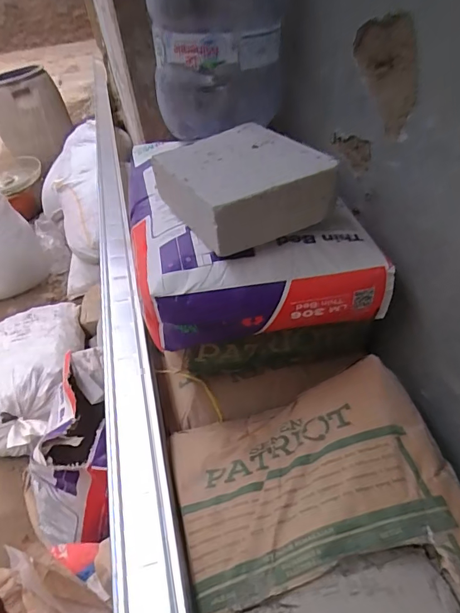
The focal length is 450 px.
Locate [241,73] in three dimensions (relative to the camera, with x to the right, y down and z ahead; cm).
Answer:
(2.0, -39.8, 75.9)

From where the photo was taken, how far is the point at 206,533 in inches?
20.57

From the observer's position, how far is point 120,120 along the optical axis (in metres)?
2.212

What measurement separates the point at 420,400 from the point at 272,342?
248 mm

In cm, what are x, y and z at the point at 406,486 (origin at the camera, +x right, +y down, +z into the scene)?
(19.0, 19.4, 48.0)

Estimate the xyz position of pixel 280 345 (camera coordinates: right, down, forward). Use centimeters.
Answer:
(7.9, 6.1, 70.1)

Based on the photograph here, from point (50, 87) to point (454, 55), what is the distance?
2.127 meters

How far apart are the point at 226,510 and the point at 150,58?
2.686 feet

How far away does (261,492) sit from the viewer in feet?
1.737

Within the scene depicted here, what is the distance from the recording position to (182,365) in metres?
0.679

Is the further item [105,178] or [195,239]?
[105,178]

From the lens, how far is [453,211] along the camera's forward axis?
54.7 centimetres

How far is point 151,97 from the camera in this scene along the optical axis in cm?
92.6

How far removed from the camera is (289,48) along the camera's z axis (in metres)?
0.778

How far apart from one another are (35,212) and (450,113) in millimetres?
1870

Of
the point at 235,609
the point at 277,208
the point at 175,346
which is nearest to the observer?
the point at 235,609

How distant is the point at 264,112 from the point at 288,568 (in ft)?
2.505

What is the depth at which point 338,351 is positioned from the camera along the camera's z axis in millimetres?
780

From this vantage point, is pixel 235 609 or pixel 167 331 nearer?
pixel 235 609

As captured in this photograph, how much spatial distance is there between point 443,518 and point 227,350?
348 mm

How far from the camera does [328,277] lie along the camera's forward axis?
597mm

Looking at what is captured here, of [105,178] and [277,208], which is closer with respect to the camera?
[277,208]

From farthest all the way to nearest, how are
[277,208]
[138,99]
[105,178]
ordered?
1. [105,178]
2. [138,99]
3. [277,208]
